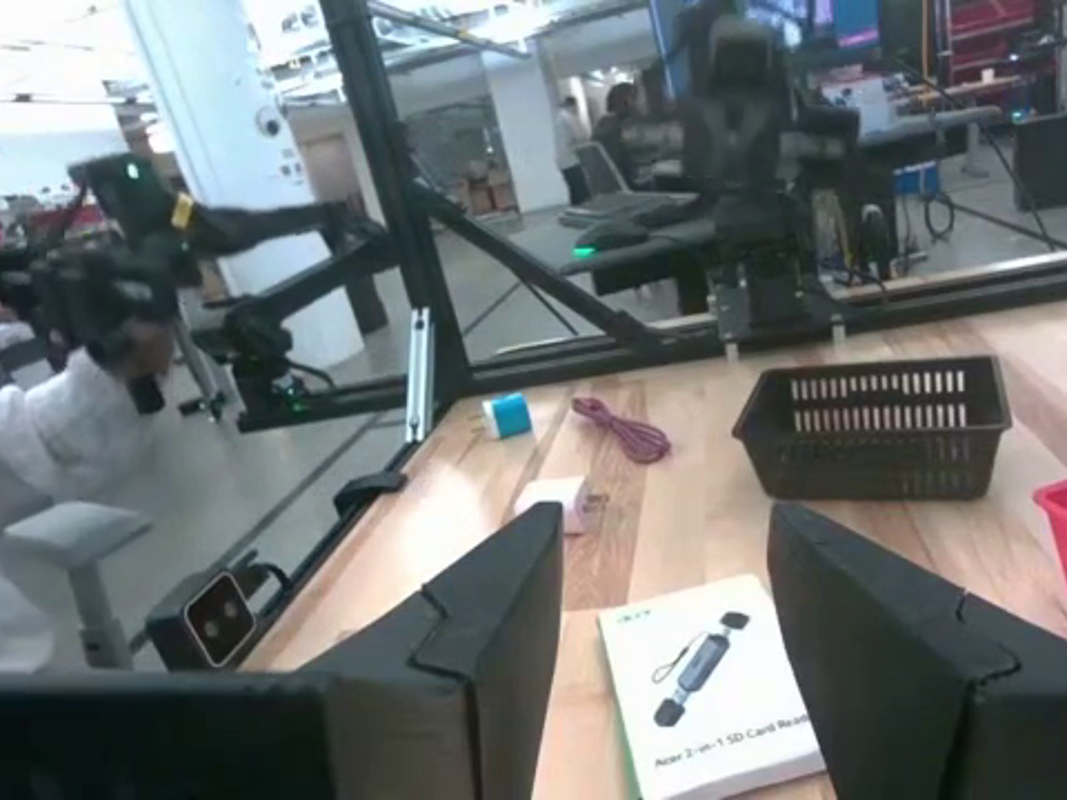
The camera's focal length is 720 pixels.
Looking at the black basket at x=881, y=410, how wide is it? 0.149 m
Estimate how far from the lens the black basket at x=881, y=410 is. 0.510 m
